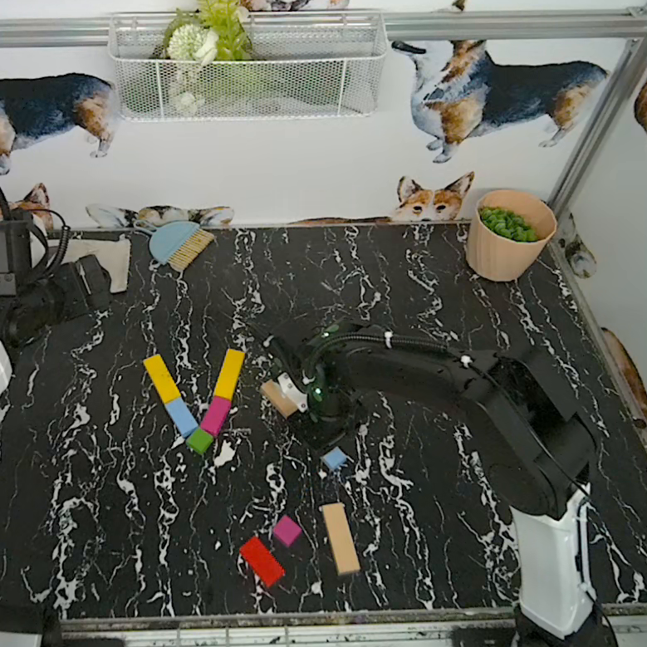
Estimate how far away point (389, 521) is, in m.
0.874
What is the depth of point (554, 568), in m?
0.597
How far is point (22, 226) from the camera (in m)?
0.652
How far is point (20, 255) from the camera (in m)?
0.648
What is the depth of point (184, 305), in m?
1.122
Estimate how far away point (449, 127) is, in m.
1.126
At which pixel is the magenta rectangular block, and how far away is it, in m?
(217, 413), 0.985 m
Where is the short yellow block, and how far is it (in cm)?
(165, 384), 100.4 cm
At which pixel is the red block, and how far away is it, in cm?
(263, 561), 81.8 cm
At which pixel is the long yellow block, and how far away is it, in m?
(233, 360), 1.042 m
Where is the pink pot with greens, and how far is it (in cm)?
(509, 228), 108.4 cm
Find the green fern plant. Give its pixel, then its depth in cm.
(218, 32), 83.5 cm
